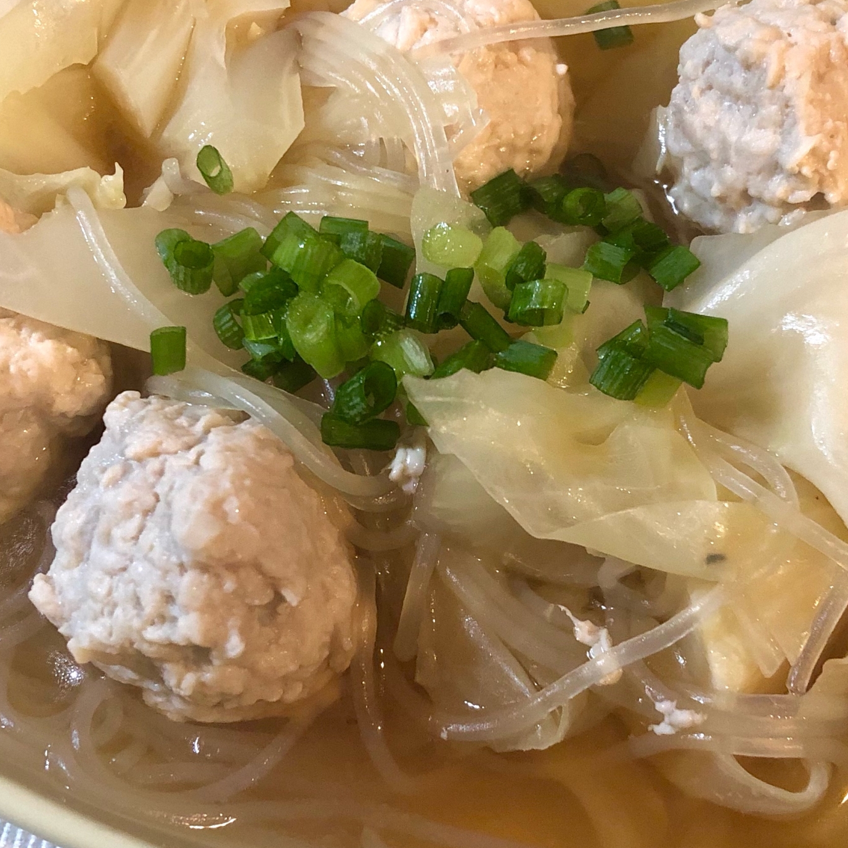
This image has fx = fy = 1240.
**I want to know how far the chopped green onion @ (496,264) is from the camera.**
~155 mm

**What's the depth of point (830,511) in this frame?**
~151 mm

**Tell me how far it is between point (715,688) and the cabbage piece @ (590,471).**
~31 mm

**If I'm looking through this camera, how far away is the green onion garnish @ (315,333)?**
~150 mm

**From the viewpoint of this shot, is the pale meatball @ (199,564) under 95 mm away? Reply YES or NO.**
NO

